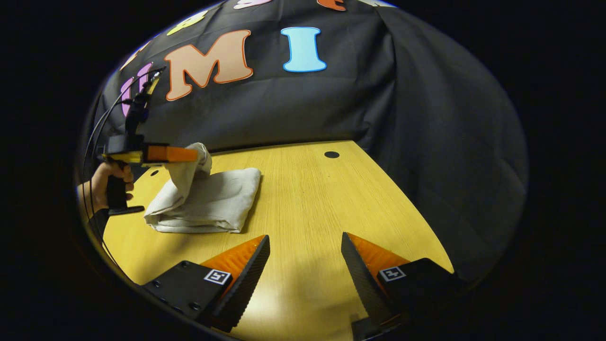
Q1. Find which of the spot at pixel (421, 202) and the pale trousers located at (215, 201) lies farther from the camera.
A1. The spot at pixel (421, 202).

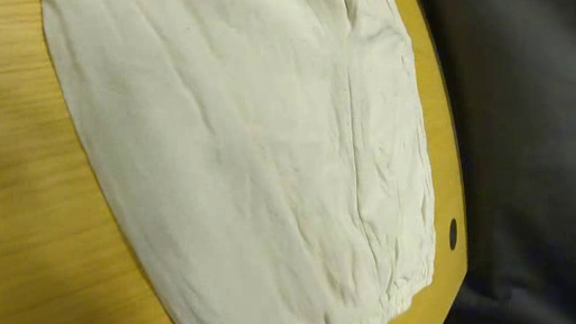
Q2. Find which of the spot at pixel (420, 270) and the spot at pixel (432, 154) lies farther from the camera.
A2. The spot at pixel (432, 154).

